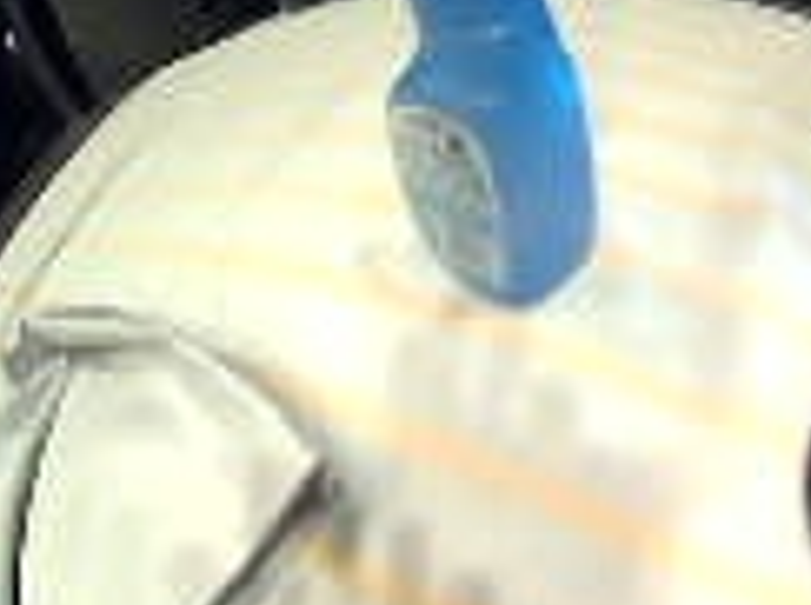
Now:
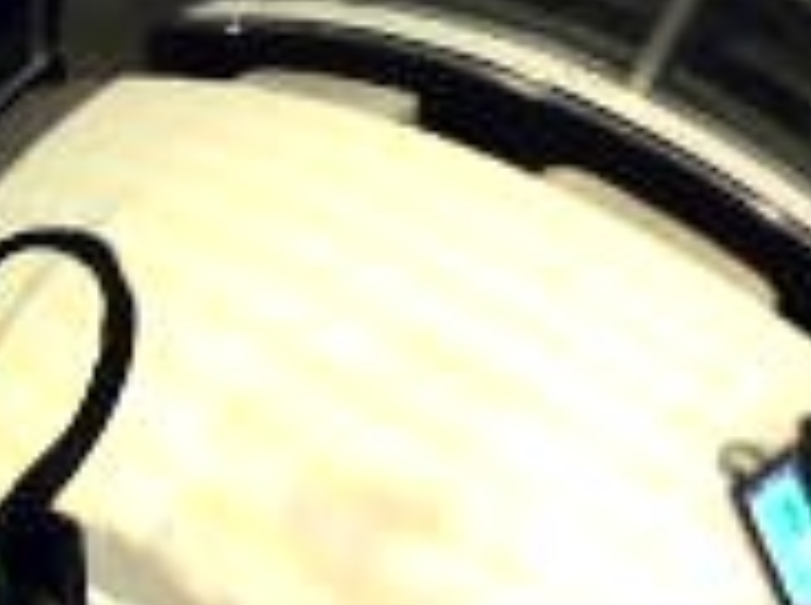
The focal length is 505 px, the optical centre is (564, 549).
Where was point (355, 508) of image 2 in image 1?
[363, 220]
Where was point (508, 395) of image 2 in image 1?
hidden
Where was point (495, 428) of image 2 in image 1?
hidden
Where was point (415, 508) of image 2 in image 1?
hidden
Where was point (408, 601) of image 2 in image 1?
[419, 287]
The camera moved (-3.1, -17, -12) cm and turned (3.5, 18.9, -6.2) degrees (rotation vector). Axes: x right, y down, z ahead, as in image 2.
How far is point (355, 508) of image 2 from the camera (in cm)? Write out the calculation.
Match in image 1: (363, 220)
Lens distortion: too large to triangulate
Depth by eye ≈ 33.5 cm
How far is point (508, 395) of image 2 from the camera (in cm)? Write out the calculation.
Match in image 1: hidden, so can't triangulate
Depth by eye ≈ 38.9 cm
